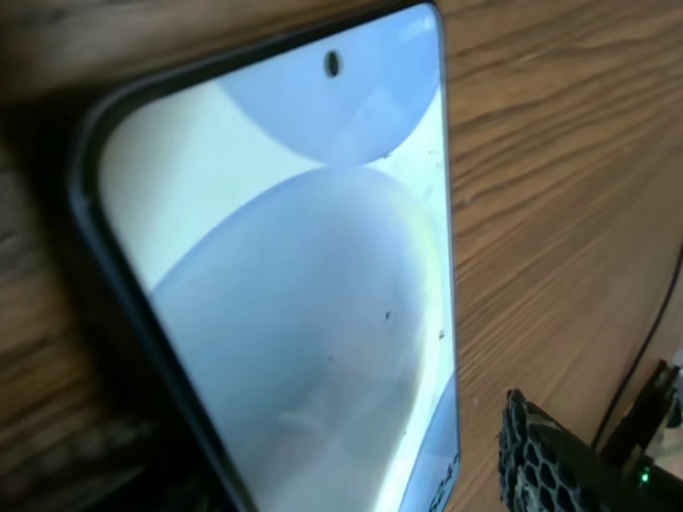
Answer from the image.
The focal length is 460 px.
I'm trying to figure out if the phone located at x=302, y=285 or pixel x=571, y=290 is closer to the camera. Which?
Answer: The phone located at x=302, y=285 is nearer the lens.
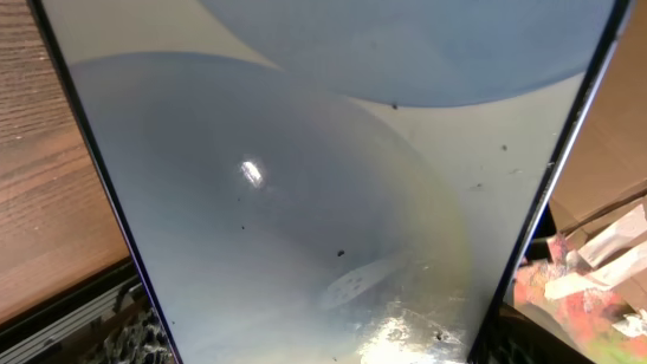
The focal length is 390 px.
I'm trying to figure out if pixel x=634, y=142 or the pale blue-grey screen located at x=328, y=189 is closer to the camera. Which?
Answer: The pale blue-grey screen located at x=328, y=189 is nearer the lens.
